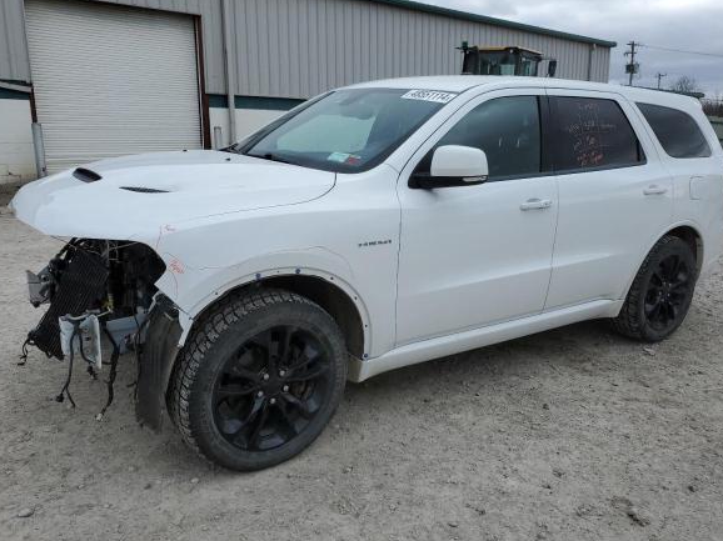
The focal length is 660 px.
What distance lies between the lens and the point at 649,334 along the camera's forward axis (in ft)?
15.5

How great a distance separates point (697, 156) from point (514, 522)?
340 cm

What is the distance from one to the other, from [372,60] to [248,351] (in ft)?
54.2

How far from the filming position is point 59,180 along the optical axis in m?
3.28

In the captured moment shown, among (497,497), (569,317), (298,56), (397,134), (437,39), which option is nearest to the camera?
(497,497)

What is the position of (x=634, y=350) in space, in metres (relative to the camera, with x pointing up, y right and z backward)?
(-0.58, 1.97, -4.70)

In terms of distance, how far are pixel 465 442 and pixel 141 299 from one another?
5.72 ft

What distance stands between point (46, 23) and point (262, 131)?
36.7 feet

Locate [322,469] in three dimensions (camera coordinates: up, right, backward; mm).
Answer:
(-926, -183, -3047)

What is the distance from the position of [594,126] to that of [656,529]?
99.5 inches

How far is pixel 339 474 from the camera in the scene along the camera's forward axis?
9.87 ft

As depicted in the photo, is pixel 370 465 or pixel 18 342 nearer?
pixel 370 465

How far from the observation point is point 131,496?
281 cm

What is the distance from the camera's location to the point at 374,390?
3.88m

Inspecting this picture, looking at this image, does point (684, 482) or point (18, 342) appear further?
point (18, 342)

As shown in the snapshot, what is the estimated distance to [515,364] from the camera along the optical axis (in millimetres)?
4349

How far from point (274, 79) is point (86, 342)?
47.5ft

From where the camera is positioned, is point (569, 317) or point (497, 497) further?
point (569, 317)

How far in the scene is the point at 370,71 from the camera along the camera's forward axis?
18.3m

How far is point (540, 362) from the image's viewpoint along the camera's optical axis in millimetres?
4401

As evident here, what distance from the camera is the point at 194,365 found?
8.95 feet

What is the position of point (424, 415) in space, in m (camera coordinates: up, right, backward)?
(-0.80, 0.35, -3.59)

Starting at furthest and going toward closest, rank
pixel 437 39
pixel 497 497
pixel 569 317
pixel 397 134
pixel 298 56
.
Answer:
pixel 437 39 → pixel 298 56 → pixel 569 317 → pixel 397 134 → pixel 497 497
